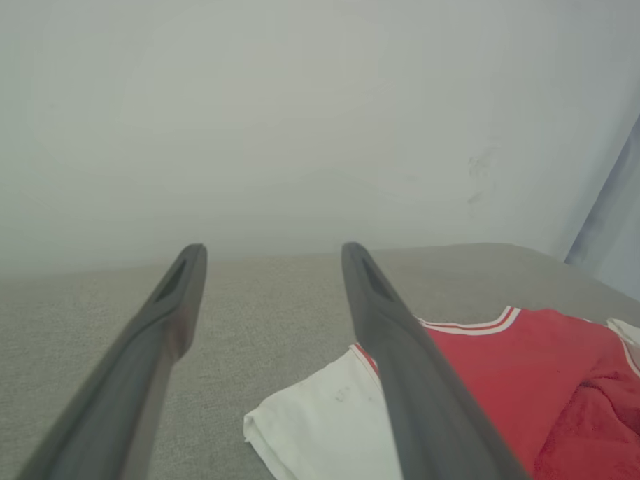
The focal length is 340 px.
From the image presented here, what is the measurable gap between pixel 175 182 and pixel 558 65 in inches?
34.00

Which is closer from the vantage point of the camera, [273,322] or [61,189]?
[273,322]

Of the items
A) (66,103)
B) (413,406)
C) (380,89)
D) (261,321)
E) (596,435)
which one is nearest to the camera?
(413,406)

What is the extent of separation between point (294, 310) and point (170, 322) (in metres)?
0.292

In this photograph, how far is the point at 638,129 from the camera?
1012 millimetres

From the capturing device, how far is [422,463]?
0.059 metres

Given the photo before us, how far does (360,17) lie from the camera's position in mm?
556

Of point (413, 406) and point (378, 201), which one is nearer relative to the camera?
point (413, 406)

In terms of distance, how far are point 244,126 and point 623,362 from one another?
55.9 centimetres

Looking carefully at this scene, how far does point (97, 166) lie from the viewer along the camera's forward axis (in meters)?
0.487

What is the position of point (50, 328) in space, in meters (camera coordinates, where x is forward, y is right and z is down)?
(0.281, -0.241, 0.080)

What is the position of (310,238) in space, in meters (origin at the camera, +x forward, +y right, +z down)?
(0.716, -0.020, -0.004)

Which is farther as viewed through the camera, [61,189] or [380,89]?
[380,89]

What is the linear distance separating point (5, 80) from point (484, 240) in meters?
1.050

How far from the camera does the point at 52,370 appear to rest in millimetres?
242

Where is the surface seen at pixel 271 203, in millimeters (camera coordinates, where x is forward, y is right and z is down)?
(642, -92, -68)

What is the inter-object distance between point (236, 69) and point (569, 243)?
1176 mm

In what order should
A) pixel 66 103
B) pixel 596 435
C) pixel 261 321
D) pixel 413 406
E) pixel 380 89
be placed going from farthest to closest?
pixel 380 89
pixel 66 103
pixel 261 321
pixel 596 435
pixel 413 406

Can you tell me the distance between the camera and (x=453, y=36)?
2.111 ft

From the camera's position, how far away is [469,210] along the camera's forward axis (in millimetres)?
883

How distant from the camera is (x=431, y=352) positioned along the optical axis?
7.2 centimetres

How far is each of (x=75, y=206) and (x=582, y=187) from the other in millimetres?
1280

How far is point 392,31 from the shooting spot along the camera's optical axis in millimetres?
590
